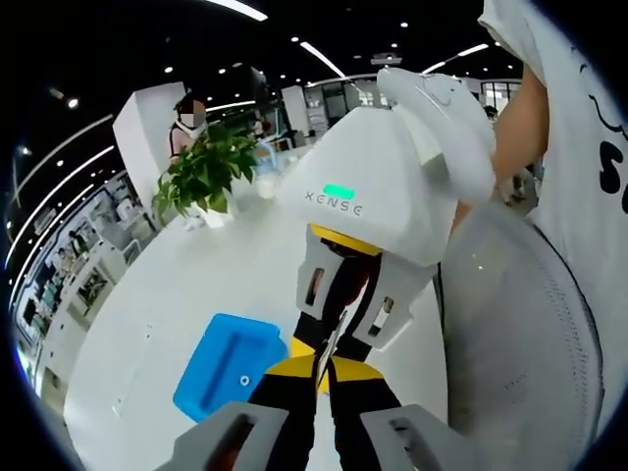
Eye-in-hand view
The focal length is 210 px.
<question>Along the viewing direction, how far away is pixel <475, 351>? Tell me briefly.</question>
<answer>Close to 20.4 centimeters.</answer>
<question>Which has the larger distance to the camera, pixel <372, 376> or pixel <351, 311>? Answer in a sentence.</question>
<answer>Pixel <351, 311> sits farther back.</answer>
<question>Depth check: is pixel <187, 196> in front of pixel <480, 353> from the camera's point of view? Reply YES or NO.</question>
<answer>NO</answer>
